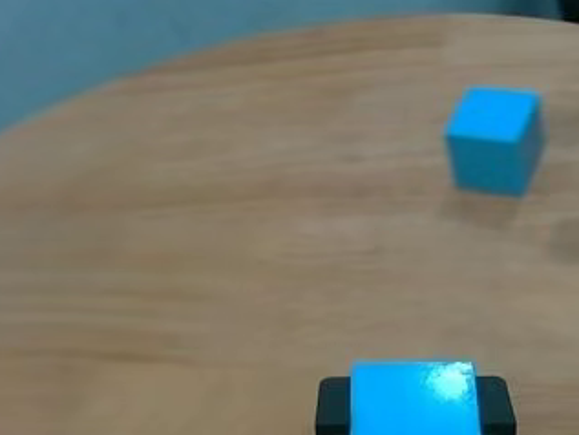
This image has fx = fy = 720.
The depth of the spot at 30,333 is 12.5 in.
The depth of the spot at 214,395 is 10.4 in.
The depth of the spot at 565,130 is 11.7 in.
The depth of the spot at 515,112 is 10.6 in.
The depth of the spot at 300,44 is 16.3 in.
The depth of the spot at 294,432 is 9.5 in.
